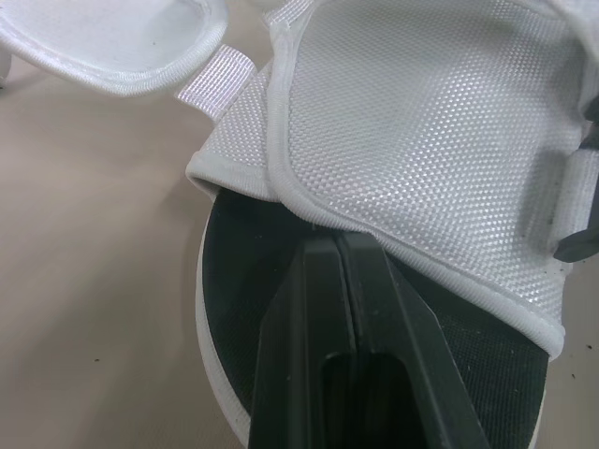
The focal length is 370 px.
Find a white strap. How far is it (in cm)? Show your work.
Pixel: (219, 83)
Opposite edges: (196, 108), (246, 56)
Apparent span = √((246 - 196)² + (108 - 56)²) = 72 px
True span ≈ 2.5 cm
Depth = focal length × true span / apparent span = 370 × 2.5 / 72 = 12.8 cm
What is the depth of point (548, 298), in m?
0.084
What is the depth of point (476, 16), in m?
0.097
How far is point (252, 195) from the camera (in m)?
0.097
